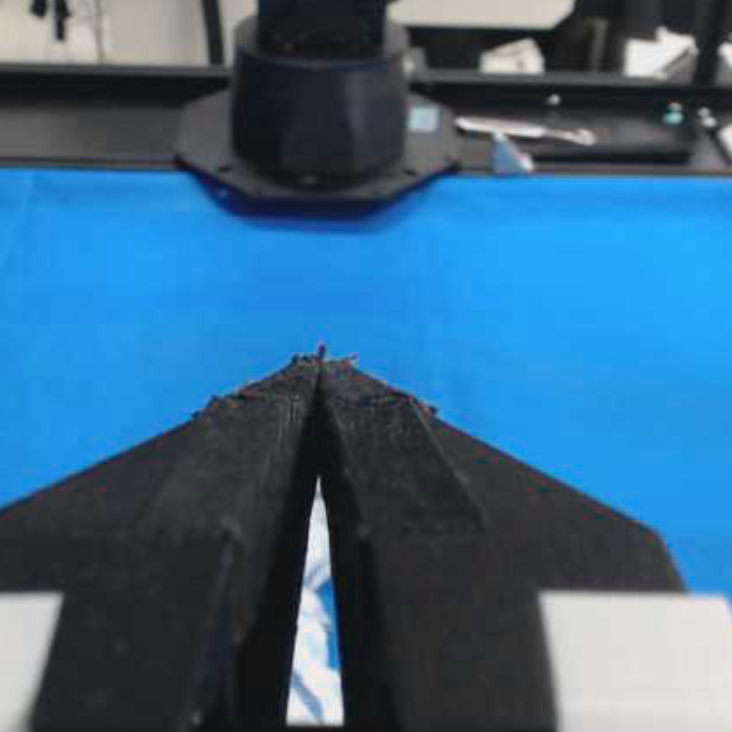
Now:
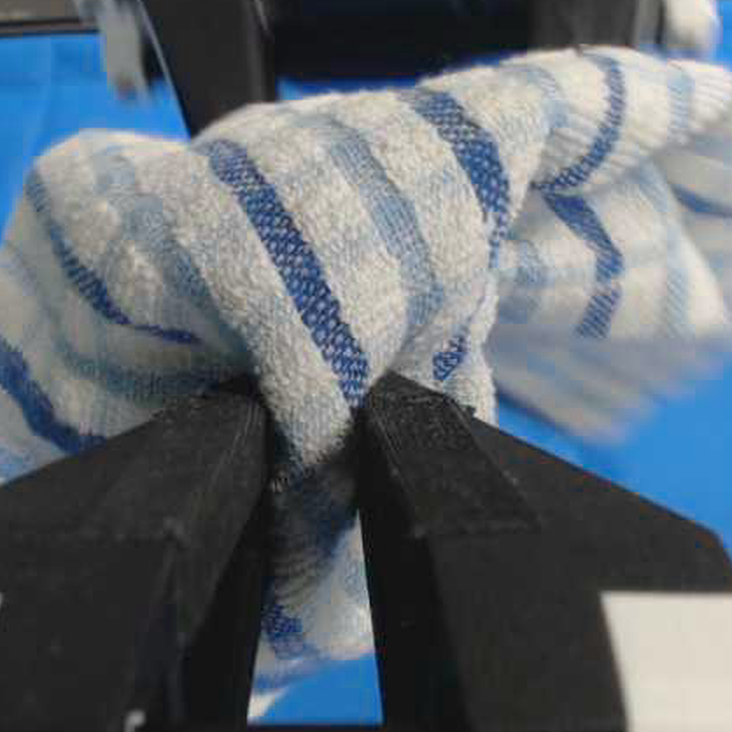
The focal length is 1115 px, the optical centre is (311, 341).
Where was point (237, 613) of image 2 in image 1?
on the gripper
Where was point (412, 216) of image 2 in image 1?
out of view
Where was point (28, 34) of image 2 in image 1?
[13, 167]
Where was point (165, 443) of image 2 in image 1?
on the gripper
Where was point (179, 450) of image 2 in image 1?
on the gripper
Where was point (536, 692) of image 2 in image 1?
on the gripper
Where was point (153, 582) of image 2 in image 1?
on the gripper
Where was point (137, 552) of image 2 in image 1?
on the gripper
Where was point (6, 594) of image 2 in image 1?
on the gripper
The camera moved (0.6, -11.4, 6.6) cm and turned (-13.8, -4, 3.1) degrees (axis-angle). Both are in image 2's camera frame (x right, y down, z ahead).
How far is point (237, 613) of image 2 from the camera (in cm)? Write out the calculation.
In image 1: it moves with the camera, so can't triangulate
Depth by eye ≈ 12.3 cm
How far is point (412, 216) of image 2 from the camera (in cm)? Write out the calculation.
In image 1: out of view, so can't triangulate
Depth by eye ≈ 12.7 cm
